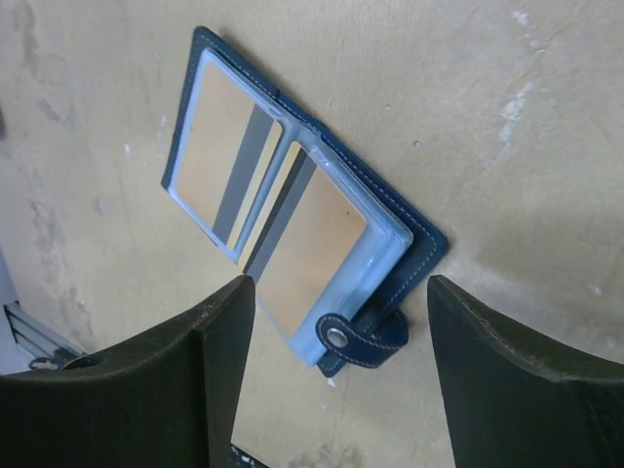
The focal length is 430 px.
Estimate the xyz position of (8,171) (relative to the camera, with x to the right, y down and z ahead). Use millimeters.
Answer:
(-333, -69, 490)

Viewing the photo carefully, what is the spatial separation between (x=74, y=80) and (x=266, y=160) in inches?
8.52

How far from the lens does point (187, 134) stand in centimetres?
24.1

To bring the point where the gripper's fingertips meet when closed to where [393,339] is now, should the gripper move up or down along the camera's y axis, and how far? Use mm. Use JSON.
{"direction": "down", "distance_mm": 27}

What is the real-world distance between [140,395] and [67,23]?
0.331 meters

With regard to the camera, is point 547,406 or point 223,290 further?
point 223,290

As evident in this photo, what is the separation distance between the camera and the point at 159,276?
0.326 metres

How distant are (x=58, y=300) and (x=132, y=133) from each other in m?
0.307

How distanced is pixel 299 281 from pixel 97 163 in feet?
0.743

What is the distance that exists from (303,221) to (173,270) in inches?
6.12

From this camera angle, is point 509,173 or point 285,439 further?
point 285,439

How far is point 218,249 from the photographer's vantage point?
26.6 cm

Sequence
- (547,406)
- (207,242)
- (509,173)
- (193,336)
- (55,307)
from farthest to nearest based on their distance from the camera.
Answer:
(55,307)
(207,242)
(509,173)
(193,336)
(547,406)

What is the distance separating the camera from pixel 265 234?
0.215 meters

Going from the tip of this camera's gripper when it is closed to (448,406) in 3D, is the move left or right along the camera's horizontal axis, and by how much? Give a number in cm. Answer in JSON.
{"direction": "right", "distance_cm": 2.8}

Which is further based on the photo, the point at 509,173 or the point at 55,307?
the point at 55,307

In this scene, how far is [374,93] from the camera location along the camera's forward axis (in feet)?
0.544

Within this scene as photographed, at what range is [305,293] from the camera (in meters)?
0.200

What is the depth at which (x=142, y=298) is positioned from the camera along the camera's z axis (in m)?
0.356

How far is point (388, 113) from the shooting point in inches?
6.47

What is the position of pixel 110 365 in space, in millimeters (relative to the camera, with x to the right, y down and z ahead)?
(-34, 22, 74)

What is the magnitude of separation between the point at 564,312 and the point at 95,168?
0.339 m

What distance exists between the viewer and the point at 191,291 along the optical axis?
301 millimetres

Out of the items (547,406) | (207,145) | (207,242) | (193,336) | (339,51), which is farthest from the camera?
(207,242)

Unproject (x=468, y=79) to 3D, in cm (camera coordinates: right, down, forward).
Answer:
(5.3, -5.3, 14.1)

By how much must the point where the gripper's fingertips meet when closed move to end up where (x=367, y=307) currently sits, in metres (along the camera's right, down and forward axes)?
(0.014, 0.015, 0.037)

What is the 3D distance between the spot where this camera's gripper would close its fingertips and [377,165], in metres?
0.055
